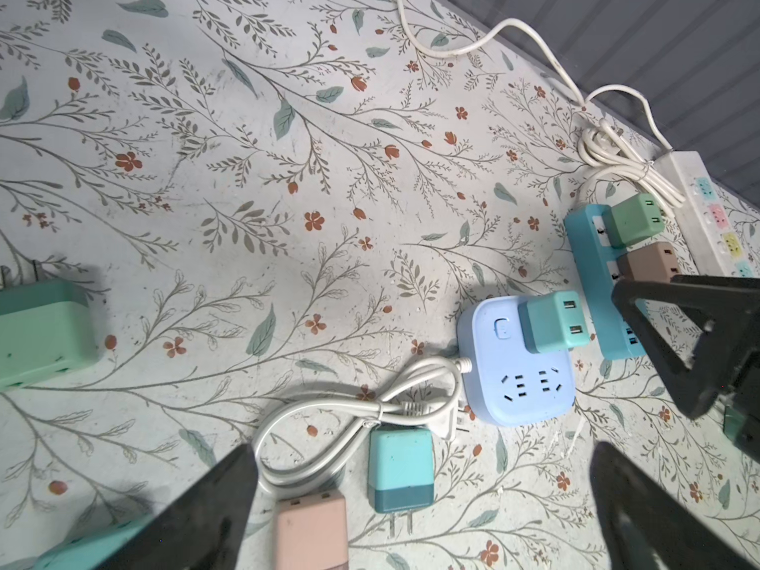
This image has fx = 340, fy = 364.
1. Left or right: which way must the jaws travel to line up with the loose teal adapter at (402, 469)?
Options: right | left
left
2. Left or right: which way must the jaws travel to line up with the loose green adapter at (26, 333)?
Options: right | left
left
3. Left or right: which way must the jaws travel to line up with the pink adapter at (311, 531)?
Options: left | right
left
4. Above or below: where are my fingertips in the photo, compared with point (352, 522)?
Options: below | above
above
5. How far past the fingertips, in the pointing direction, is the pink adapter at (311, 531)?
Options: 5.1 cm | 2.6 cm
5.1 cm
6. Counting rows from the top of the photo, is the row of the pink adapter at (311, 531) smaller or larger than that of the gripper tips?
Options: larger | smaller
larger
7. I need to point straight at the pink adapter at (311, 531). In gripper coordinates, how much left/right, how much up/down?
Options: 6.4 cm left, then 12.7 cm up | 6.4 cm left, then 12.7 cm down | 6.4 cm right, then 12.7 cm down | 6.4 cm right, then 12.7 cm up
6.4 cm left, then 12.7 cm down
